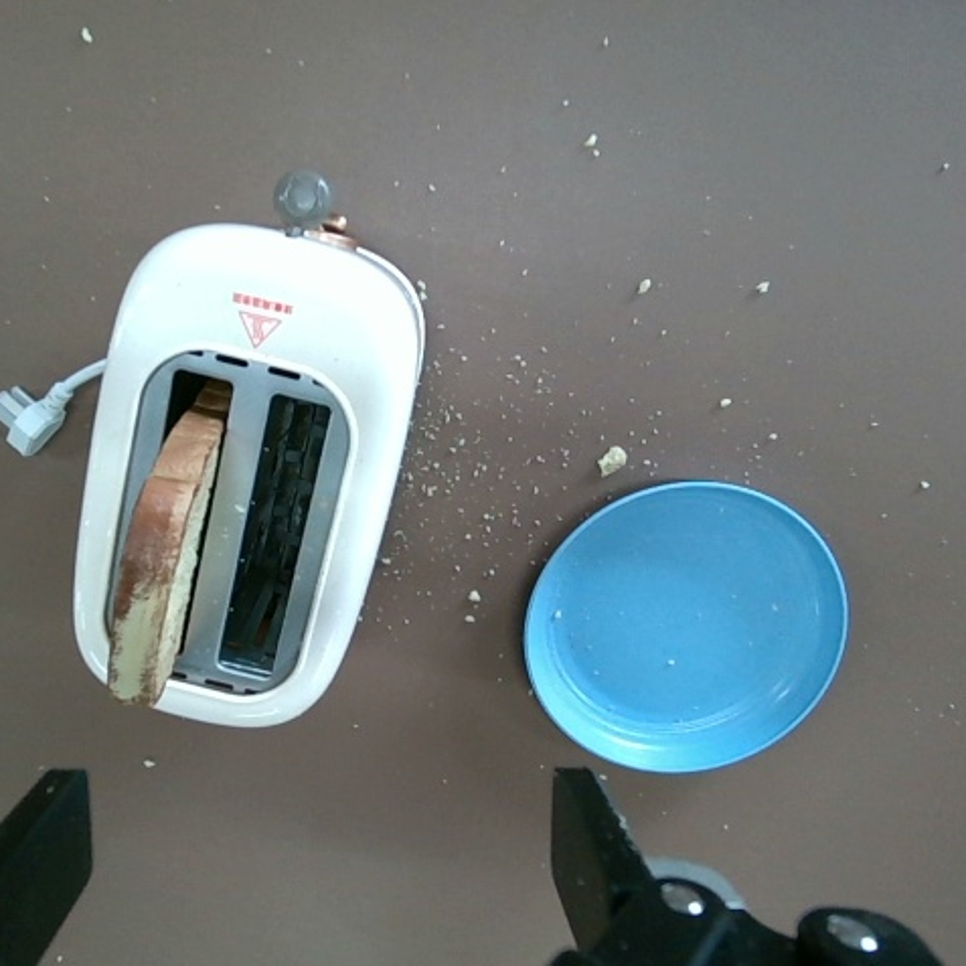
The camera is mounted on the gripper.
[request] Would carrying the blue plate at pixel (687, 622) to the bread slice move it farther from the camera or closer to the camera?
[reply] closer
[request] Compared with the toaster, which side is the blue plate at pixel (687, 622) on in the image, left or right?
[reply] right
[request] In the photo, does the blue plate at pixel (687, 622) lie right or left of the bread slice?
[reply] right
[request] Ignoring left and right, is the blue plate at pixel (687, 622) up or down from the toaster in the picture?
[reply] down
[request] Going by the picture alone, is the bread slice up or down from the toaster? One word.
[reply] down
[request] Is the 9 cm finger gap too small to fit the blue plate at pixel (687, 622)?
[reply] yes
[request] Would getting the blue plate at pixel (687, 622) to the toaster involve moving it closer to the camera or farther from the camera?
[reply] closer
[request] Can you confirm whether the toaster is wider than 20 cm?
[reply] no
